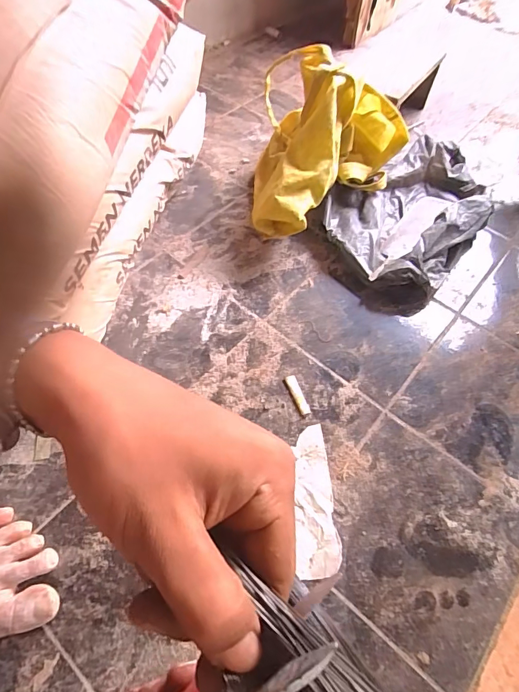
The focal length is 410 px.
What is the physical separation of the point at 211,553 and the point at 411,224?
0.675 metres

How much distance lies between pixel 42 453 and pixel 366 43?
3.995 ft

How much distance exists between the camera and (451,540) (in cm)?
43.5

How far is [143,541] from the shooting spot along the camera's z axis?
137 millimetres

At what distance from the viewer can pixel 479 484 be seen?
46.9cm

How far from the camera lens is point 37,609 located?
374 millimetres

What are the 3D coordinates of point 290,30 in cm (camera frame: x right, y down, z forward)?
(7.9, -79.6, 104.6)

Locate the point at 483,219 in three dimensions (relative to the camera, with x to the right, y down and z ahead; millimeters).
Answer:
(345, -194, 638)

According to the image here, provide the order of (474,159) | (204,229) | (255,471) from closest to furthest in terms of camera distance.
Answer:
(255,471)
(204,229)
(474,159)

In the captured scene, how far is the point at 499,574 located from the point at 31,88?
0.582m

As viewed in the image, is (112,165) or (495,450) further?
(495,450)

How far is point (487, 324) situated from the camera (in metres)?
0.596

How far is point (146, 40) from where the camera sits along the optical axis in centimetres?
37.6

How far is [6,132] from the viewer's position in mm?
262

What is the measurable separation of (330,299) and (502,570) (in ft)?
1.250

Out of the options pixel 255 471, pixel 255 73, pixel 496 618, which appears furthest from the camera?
pixel 255 73

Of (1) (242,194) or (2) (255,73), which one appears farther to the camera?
(2) (255,73)

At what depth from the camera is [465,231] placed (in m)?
0.629

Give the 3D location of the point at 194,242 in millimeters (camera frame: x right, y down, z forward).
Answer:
(-103, -165, 662)

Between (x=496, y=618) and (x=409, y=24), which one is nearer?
(x=496, y=618)

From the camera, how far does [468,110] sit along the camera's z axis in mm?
916

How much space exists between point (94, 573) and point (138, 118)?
49.2 centimetres

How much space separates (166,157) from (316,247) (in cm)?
26.6
